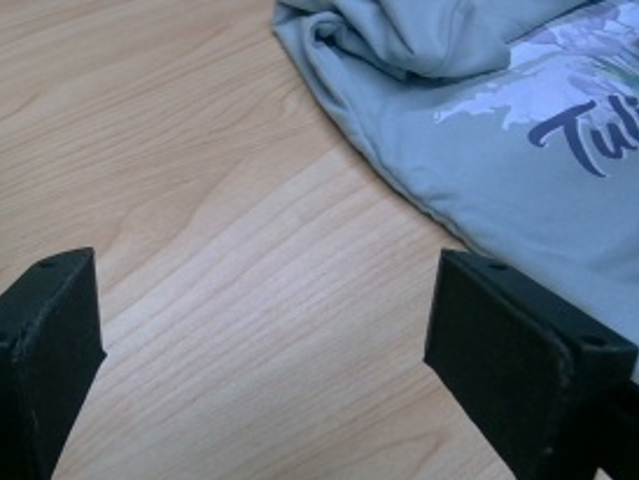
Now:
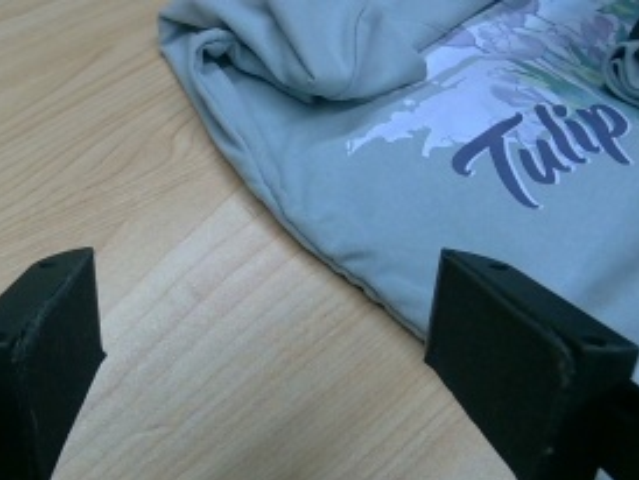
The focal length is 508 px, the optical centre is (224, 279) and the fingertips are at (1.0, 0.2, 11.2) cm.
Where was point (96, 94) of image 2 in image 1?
[219, 61]
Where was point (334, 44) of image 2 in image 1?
[432, 27]
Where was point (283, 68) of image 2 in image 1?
[385, 47]
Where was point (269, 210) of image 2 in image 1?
[366, 160]
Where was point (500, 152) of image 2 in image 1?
[573, 131]
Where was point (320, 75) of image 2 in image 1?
[419, 52]
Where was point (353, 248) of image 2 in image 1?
[439, 190]
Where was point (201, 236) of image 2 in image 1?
[308, 175]
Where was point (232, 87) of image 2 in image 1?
[338, 61]
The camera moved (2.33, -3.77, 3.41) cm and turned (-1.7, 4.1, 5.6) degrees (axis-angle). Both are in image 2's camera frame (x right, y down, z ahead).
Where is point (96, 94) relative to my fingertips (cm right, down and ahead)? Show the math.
Same point in image 1: (219, 61)
Lens distortion: small
Corrected for the turn = (219, 61) rotated by (1.7, -4.1, -5.6) degrees = (160, 45)
Shift in x = 160 − 96 = 64 px
Pixels from centre = 160 − 224 = -64 px
Depth = (focal length × move right − pixels from centre × move ahead) / shift = (508 × 2.33 − (-64) × 3.41) / 64 = (1183.64 − (-218.24)) / 64 = 1401.88 / 64 = 21.9 cm
Right of the camera = (x − centre x) × depth / focal length = (96 − 224) × 21.9 / 508 = -5.5 cm
Down from the camera = (y − centre y) × depth / focal length = (94 − 279) × 21.9 / 508 = -8.0 cm
Offset = (right, down, depth) − fingertips = (-5.5, -8.0, 21.9) − (1.0, 0.2, 11.2) = (-6.5, -8.2, 10.7) cm
If I closed now, would that point be between the fingertips? no
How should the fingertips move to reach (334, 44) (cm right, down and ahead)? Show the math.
Same point in image 1: (432, 27)
Lens distortion: small
Corrected for the turn = (432, 27) rotated by (1.7, -4.1, -5.6) degrees = (368, -3)
Shift in y = -3 − 44 = -47 px
Pixels from centre = -3 − 279 = -282 px
Depth = (focal length × move down − pixels from centre × move ahead) / shift = (508 × (-3.77) − (-282) × 3.41) / (-47) = (-1915.16 − (-961.62)) / (-47) = -953.54 / (-47) = 20.3 cm
Right of the camera = (x − centre x) × depth / focal length = (334 − 224) × 20.3 / 508 = 4.4 cm
Down from the camera = (y − centre y) × depth / focal length = (44 − 279) × 20.3 / 508 = -9.4 cm
Offset = (right, down, depth) − fingertips = (4.4, -9.4, 20.3) − (1.0, 0.2, 11.2) = (3.4, -9.6, 9.1) cm
If I closed now, would that point be between the fingertips? no
